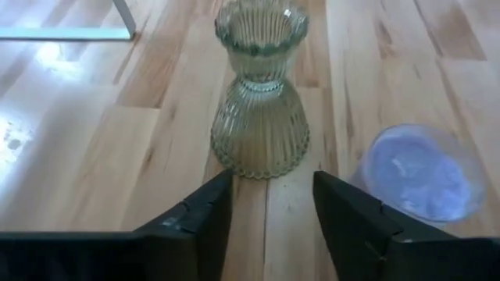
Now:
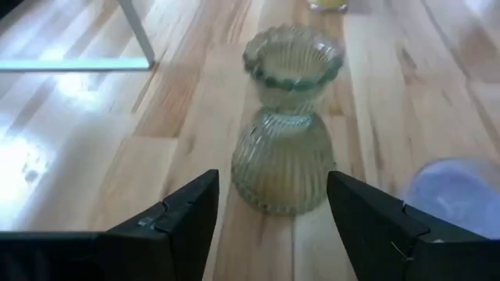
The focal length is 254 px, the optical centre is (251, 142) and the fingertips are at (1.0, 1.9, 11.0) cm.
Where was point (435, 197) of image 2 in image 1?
[393, 159]
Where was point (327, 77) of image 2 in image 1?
[292, 42]
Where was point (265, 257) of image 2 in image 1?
[240, 218]
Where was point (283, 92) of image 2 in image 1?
[253, 58]
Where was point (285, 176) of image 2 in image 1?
[258, 142]
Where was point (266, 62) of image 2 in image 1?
[238, 29]
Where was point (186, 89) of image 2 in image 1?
[168, 60]
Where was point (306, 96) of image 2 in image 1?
[275, 62]
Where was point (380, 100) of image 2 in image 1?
[356, 73]
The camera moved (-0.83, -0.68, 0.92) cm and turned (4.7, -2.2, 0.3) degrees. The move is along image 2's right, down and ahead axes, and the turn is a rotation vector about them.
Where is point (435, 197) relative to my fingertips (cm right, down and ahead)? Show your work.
Match in image 1: (393, 159)
Lens distortion: small, but there's too little parallax to triangulate reliably
Estimated depth ≈ 11.7 cm
Right of the camera = (x − centre x) × depth / focal length = (435 − 251) × 11.7 / 254 = 8.5 cm
Down from the camera = (y − centre y) × depth / focal length = (197 − 142) × 11.7 / 254 = 2.5 cm
Offset = (right, down, depth) − fingertips = (8.5, 2.5, 11.7) − (1.0, 1.9, 11.0) = (7.5, 0.6, 0.7) cm
Is that point where the fingertips would close? no
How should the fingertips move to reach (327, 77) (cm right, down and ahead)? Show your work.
Match in image 1: (292, 42)
Lens distortion: small
Without the rotation = (292, 42) rotated by (-4.7, 2.2, -0.3) degrees = (300, 65)
Disparity in x = 300 − 327 = -27 px
Pixels from centre = 300 − 251 = 49 px
Depth = (focal length × move right − pixels from centre × move ahead) / disparity = (254 × (-0.83) − 49 × 0.92) / (-27) = (-210.82 − 45.08) / (-27) = -255.9 / (-27) = 9.5 cm
Right of the camera = (x − centre x) × depth / focal length = (327 − 251) × 9.5 / 254 = 2.8 cm
Down from the camera = (y − centre y) × depth / focal length = (77 − 142) × 9.5 / 254 = -2.4 cm
Offset = (right, down, depth) − fingertips = (2.8, -2.4, 9.5) − (1.0, 1.9, 11.0) = (1.8, -4.3, -1.5) cm
Is that point where the fingertips would close? no
